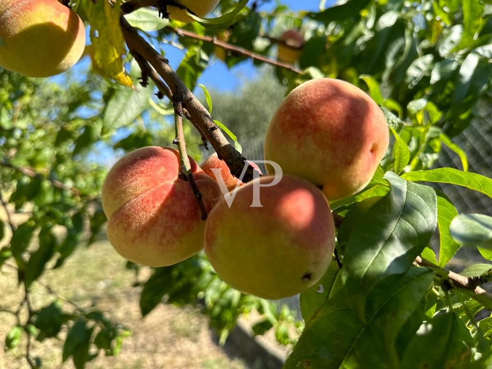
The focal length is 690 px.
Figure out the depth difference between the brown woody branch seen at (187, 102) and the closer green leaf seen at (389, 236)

2.5 inches

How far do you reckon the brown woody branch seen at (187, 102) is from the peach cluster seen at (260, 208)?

4.3 inches

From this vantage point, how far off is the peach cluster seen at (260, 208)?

14.0 inches

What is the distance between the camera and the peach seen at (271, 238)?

13.7 inches

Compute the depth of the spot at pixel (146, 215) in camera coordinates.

16.4 inches

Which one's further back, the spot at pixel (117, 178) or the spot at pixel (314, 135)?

the spot at pixel (117, 178)

